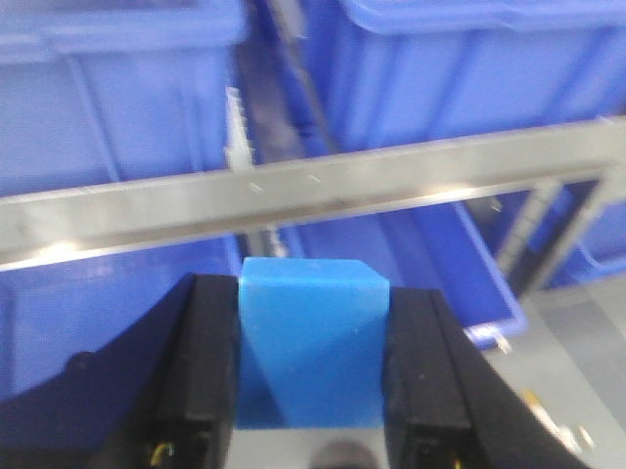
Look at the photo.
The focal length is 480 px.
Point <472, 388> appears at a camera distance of 0.08 m.
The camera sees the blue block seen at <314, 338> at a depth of 0.11 m.
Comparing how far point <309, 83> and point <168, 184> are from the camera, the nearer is point <168, 184>.
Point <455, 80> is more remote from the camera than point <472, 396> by 0.38 m.
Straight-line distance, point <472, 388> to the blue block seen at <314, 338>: 0.04 m.
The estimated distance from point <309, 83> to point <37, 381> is 0.70 m.
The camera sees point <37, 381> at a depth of 0.85 m.
